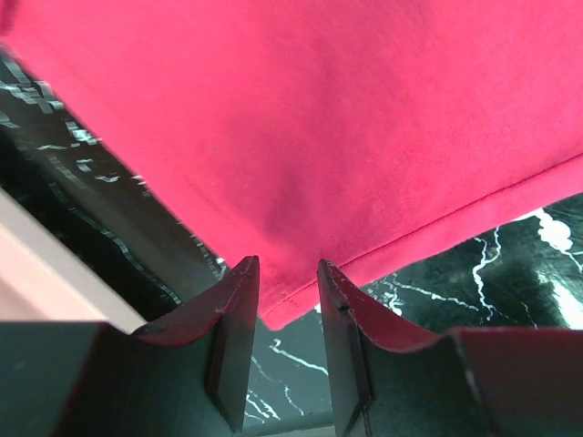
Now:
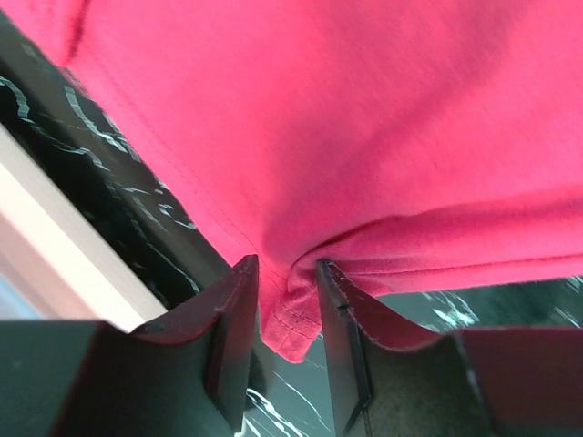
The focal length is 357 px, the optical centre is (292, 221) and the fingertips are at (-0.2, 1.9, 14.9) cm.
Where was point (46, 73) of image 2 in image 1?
out of view
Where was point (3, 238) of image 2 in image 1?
out of view
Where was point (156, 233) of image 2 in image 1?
[76, 195]
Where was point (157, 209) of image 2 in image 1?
[75, 166]
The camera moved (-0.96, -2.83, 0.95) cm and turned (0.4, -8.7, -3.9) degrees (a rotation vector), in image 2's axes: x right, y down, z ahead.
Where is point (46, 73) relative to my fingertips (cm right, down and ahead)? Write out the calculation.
Same point in image 1: out of view, so can't triangulate
Estimated depth ≈ 17.9 cm
Right of the camera ≈ -12.6 cm
Down from the camera ≈ -7.6 cm
Offset = (right, down, depth) − fingertips = (-12.6, -7.6, 17.9) − (-0.2, 1.9, 14.9) = (-12.4, -9.5, 3.0) cm
Would the fingertips close on that exact spot? no
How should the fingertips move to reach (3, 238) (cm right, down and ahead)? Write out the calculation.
Same point in image 1: out of view, so can't triangulate
Estimated depth ≈ 25.6 cm
Right of the camera ≈ -21.1 cm
Down from the camera ≈ 1.2 cm
Offset = (right, down, depth) − fingertips = (-21.1, 1.2, 25.6) − (-0.2, 1.9, 14.9) = (-20.9, -0.7, 10.7) cm
Would the fingertips close on that exact spot? no
